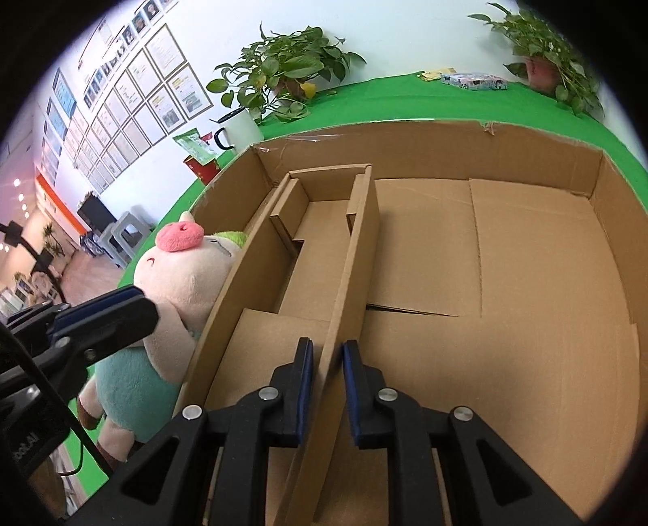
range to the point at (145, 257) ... 0.149 m
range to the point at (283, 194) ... 0.200 m
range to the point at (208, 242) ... 0.155 m
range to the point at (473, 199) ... 0.211 m
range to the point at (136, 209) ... 1.981 m
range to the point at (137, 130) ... 1.118 m
